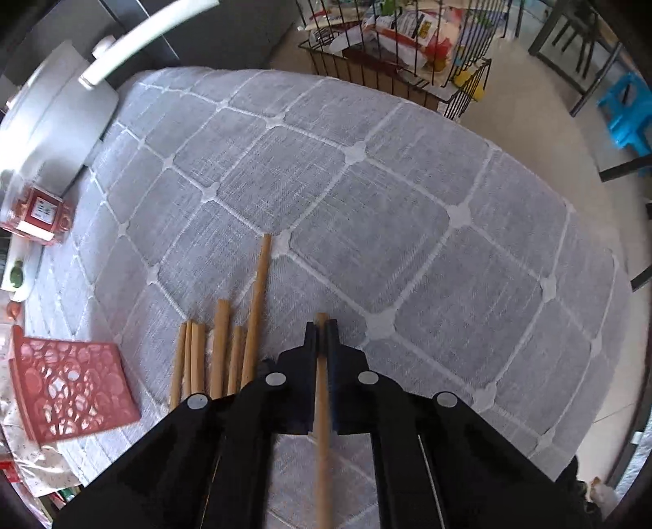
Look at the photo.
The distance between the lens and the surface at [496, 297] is 4.2 in.
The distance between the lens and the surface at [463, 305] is 4.4 in.
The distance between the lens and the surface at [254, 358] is 4.9 in.
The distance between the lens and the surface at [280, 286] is 5.2 in.
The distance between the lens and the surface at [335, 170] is 5.5 in.
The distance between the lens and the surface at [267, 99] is 6.6 in.
